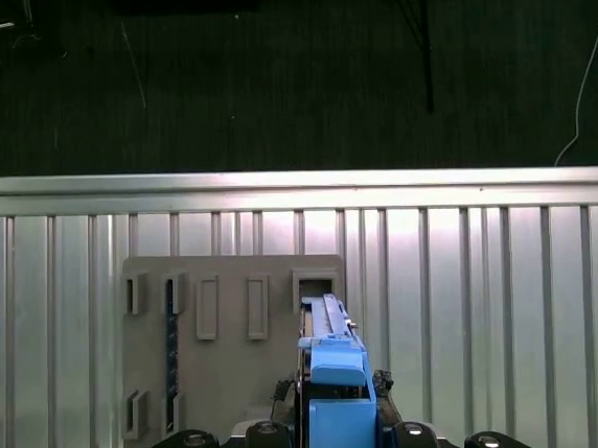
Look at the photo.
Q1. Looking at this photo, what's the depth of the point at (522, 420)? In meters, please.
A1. 0.39 meters

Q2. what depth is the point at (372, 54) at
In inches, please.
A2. 46 inches

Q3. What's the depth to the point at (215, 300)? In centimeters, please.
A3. 38 centimeters

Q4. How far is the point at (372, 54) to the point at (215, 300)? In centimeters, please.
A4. 101 centimeters

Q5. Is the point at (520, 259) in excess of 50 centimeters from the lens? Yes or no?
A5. no

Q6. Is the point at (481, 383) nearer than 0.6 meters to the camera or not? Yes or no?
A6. yes

